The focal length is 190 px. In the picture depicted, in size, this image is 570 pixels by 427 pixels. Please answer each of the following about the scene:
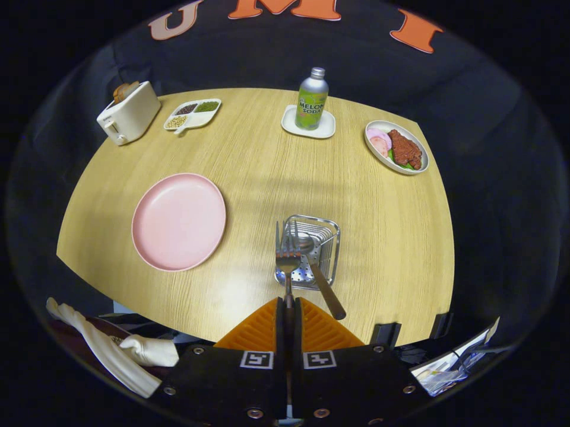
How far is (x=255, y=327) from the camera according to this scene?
0.093 meters

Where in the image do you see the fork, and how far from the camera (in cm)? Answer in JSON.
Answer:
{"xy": [288, 261], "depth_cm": 16.9}

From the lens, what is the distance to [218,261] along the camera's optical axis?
31.0cm

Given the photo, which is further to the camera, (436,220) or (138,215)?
(436,220)

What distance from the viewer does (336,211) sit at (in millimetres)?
359

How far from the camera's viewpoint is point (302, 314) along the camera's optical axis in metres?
0.105

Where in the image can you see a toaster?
[129, 113]

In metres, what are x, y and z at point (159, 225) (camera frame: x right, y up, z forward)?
(-0.243, -0.023, 0.321)

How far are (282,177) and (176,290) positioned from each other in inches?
12.60

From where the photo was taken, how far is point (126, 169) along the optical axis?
1.216 feet

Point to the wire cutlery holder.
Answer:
(320,234)

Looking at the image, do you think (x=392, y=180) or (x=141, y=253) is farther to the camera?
(x=392, y=180)

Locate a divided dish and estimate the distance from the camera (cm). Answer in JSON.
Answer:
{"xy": [192, 113], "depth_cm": 43.6}

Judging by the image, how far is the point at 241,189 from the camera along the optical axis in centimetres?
36.7

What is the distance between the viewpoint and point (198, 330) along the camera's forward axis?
254mm

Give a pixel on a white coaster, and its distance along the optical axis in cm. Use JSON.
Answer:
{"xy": [326, 128], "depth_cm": 44.1}

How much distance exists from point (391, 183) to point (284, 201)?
25.1 centimetres

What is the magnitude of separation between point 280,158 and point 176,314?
0.410 meters

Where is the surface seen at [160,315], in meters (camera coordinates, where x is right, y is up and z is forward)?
(-0.232, -0.211, 0.253)

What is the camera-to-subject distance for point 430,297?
0.289m

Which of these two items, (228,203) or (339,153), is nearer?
(228,203)

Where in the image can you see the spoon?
(314, 261)

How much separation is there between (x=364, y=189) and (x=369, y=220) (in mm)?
80
